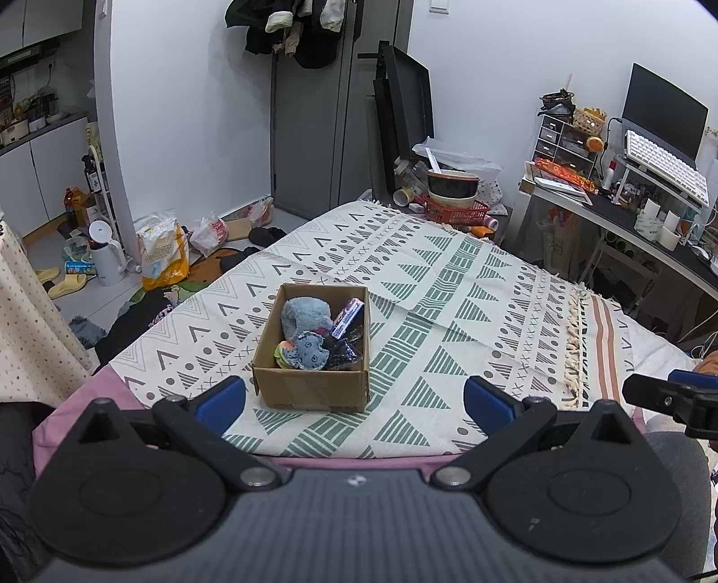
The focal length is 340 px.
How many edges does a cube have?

Twelve edges

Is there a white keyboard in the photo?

Yes, there is a white keyboard in front of the monitor.

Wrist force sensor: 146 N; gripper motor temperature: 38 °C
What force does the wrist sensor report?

The wrist force sensor reports 146 N.

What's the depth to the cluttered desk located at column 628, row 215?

0.715m.

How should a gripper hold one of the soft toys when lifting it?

Gently, without squeezing too hard

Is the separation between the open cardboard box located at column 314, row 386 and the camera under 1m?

Yes.

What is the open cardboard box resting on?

The cardboard box is on the patterned cover spread over the bed.

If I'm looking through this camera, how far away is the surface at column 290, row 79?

1.416m.

